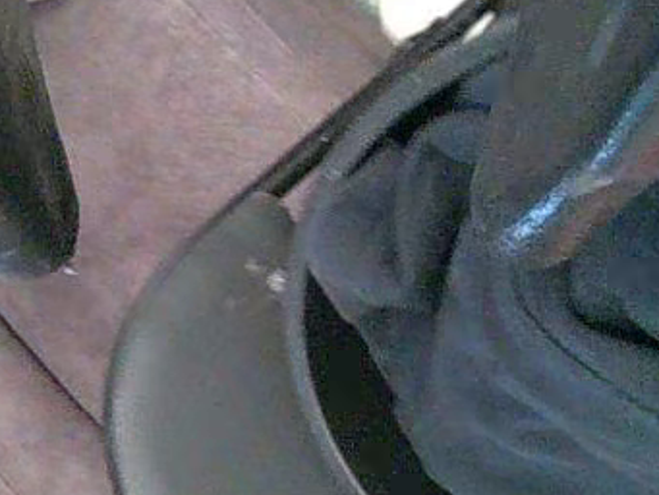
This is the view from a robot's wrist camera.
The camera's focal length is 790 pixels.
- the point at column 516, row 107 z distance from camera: 3.6 inches
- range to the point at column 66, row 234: 3.6 inches
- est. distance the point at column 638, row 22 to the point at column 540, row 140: 0.7 inches
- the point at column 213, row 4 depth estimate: 28.6 inches
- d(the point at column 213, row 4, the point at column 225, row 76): 3.0 inches
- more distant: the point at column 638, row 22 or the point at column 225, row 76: the point at column 225, row 76
